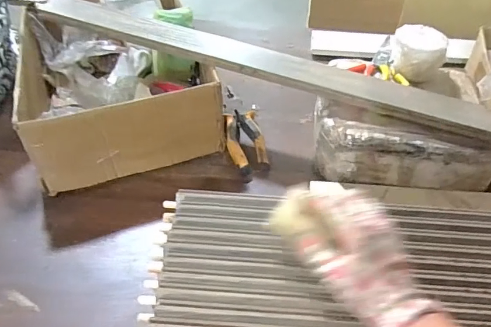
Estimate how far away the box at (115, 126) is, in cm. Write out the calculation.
Endpoints: (12, 106), (222, 106)
Real size ~ 31.7 cm
Apparent size = 222 - 12 = 210 px
Focal length ~ 410 px
Depth = focal length * real size / apparent size = 410 * 31.7 / 210 = 61.9 cm
